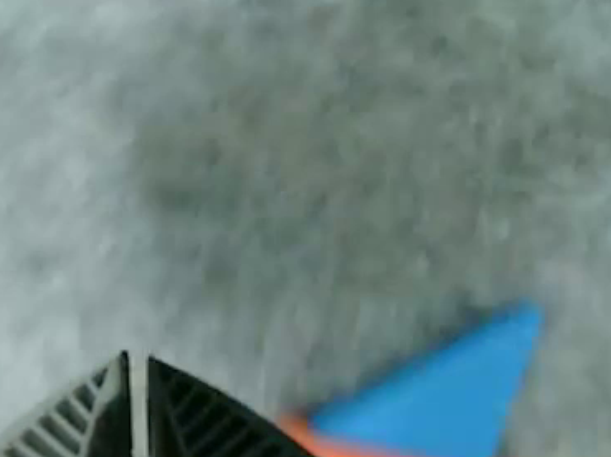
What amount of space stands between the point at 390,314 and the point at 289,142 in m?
0.038

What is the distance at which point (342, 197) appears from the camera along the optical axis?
13.8 centimetres

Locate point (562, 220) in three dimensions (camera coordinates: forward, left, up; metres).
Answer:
(0.145, -0.047, 0.001)

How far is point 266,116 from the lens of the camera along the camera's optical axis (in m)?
0.134

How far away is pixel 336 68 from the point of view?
13.4 cm

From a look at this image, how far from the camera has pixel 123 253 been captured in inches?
5.26

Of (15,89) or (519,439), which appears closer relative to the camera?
(15,89)

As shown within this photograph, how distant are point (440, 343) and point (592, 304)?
2.9 cm

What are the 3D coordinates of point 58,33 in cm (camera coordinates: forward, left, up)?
(12.5, 4.2, 3.3)

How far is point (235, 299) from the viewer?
13.8 cm

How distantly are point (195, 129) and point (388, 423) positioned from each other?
6.6 centimetres

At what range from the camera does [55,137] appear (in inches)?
5.04

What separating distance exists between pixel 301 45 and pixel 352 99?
0.013 meters

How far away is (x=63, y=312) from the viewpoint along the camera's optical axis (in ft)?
0.438

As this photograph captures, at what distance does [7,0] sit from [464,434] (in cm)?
11.5

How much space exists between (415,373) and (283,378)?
25 millimetres

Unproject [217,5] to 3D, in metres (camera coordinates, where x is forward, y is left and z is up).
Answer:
(0.129, 0.015, 0.038)

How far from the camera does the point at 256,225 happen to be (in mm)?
137

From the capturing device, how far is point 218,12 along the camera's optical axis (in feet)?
0.425
